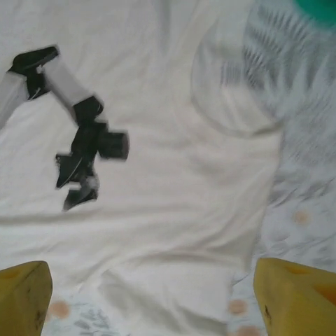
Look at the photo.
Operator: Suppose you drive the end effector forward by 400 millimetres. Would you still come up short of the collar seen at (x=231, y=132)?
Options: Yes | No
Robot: No
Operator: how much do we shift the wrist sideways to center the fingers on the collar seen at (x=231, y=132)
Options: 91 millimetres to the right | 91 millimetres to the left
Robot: 91 millimetres to the right
